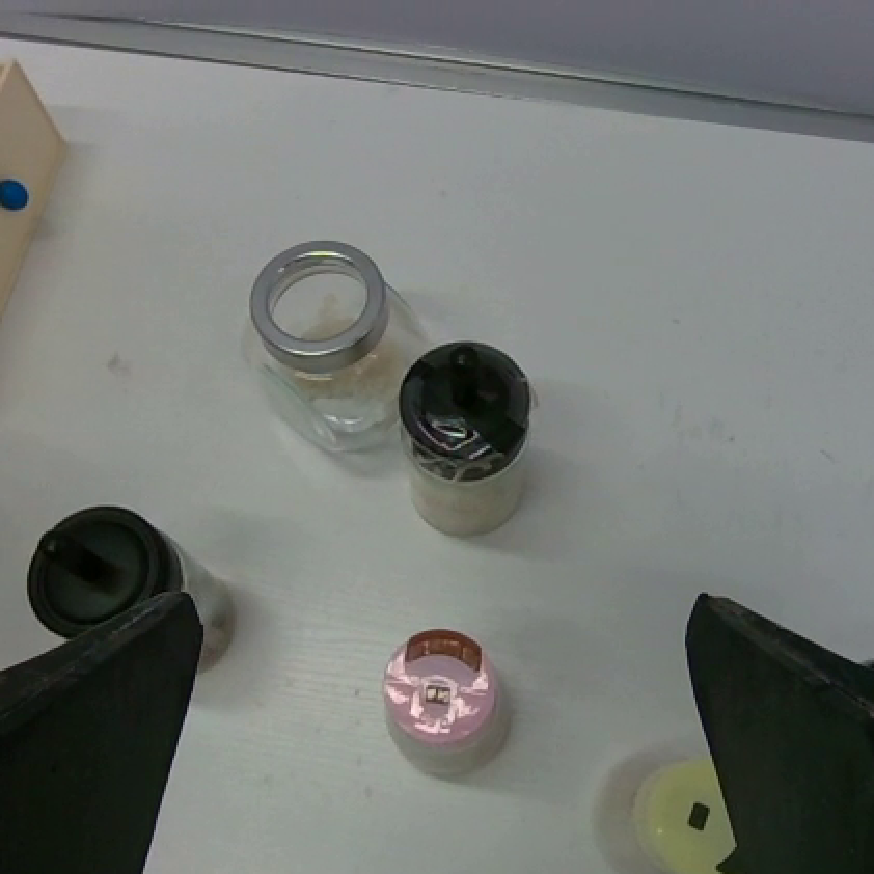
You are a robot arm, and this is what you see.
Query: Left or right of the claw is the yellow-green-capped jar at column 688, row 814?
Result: right
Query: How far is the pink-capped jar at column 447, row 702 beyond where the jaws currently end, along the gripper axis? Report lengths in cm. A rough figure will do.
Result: 7
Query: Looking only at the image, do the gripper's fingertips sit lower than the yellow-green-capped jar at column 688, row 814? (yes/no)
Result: no
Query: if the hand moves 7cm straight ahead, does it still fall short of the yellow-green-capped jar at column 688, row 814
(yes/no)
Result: no
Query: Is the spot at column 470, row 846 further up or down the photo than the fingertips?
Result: down
